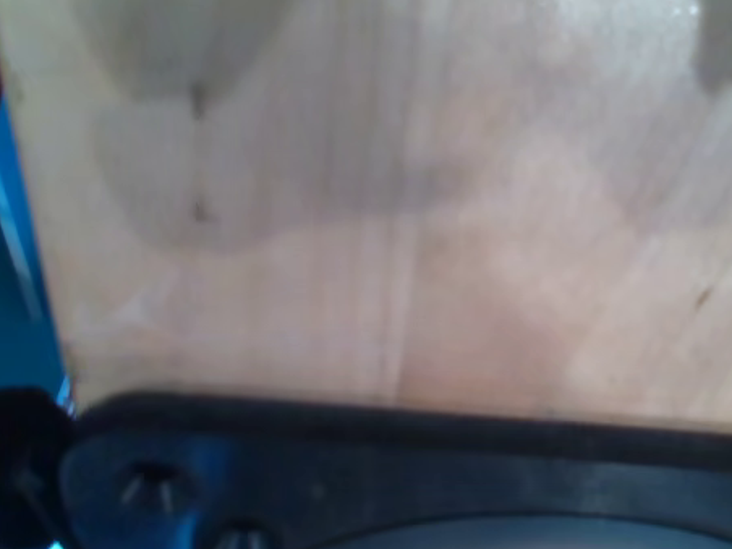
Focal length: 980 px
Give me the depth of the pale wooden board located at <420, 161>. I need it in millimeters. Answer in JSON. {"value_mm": 100}
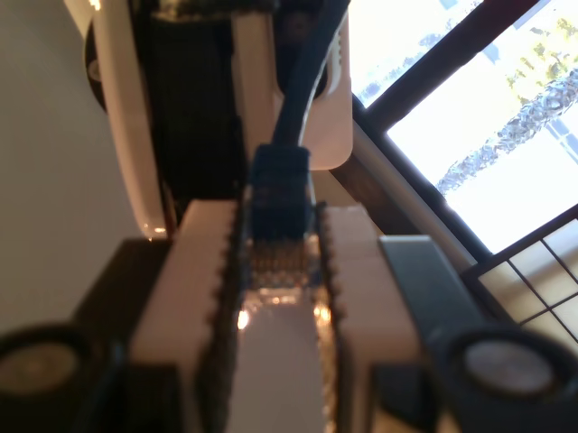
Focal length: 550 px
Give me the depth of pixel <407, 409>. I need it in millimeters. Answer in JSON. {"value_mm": 69}
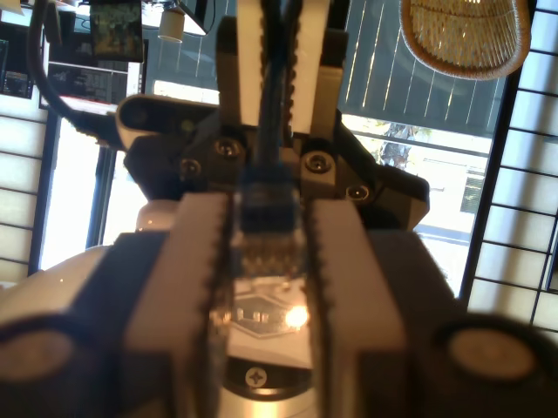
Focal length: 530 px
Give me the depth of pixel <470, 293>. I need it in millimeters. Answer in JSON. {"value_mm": 2049}
